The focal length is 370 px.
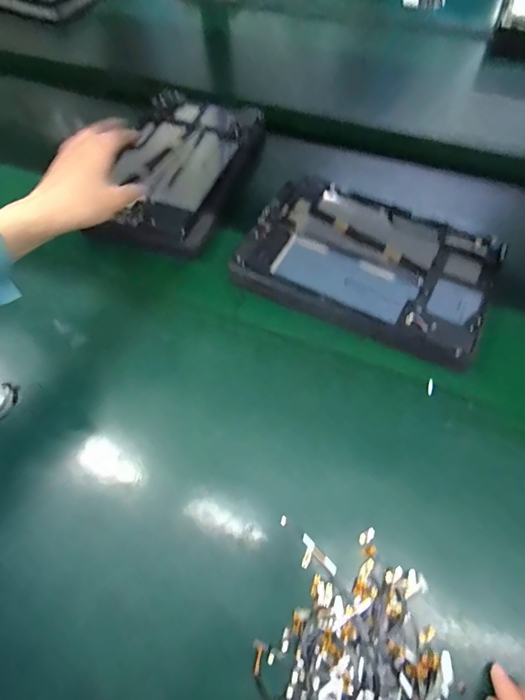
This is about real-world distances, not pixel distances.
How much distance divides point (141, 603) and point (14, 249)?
1.060 feet

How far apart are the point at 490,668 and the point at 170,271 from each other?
1.349ft

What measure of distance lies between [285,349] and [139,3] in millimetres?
831

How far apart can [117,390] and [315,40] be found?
2.799ft

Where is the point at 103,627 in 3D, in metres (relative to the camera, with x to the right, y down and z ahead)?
(-0.139, 0.243, 0.324)

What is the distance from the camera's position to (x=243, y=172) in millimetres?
449

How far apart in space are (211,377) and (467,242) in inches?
11.65

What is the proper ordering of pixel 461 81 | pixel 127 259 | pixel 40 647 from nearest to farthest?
1. pixel 40 647
2. pixel 127 259
3. pixel 461 81

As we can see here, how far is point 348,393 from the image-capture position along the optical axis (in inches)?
13.63

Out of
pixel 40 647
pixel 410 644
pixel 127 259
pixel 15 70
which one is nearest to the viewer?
pixel 410 644

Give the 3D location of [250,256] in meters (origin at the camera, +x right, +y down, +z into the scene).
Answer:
(-0.012, -0.095, 0.373)

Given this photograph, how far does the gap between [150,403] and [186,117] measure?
1.269 ft

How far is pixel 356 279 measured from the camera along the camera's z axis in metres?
0.366

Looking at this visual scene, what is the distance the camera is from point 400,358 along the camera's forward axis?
1.097ft

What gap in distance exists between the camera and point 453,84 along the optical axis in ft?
2.582

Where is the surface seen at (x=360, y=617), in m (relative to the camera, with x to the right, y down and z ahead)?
(0.067, 0.182, 0.251)

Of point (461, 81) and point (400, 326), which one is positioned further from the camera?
point (461, 81)

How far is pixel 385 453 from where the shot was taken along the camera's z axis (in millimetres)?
324

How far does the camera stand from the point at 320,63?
82.1 cm

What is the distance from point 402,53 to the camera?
78.9 centimetres

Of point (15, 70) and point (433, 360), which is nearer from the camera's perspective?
point (433, 360)

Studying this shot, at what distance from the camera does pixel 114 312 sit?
384mm

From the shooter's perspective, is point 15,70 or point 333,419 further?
point 15,70
